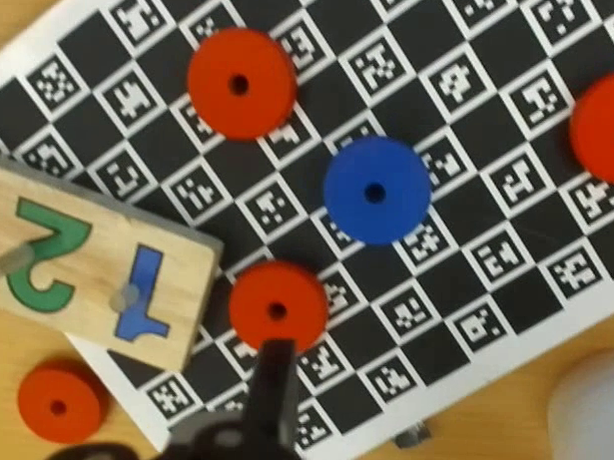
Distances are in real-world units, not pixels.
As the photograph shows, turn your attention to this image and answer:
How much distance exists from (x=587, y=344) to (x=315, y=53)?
15.6cm

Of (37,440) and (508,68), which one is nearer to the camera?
(508,68)

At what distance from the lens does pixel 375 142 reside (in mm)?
252

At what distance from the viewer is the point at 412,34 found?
249 millimetres

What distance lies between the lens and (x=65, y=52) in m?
0.269

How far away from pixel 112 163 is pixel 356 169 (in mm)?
91

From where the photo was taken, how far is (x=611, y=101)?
23.5cm

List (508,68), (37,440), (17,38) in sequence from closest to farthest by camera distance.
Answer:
(508,68), (17,38), (37,440)

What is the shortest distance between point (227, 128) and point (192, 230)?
0.040m

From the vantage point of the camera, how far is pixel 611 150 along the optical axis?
238 mm

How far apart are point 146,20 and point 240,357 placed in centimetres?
12.8

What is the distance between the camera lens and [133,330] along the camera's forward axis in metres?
0.276

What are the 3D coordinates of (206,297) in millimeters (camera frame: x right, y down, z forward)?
(-37, 25, 272)

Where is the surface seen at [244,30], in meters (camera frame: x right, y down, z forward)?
(-0.020, -0.066, 0.249)

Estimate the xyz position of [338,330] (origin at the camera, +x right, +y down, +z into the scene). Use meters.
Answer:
(0.012, 0.039, 0.278)

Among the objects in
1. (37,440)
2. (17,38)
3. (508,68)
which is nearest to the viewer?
(508,68)

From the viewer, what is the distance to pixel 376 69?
254 mm

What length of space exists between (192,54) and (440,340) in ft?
0.451

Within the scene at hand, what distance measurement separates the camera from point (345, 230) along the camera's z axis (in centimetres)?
25.8

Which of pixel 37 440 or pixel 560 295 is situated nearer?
pixel 560 295

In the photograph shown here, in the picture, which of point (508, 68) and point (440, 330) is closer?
point (508, 68)

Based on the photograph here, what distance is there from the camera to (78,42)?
0.268m

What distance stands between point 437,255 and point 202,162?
9.2 centimetres
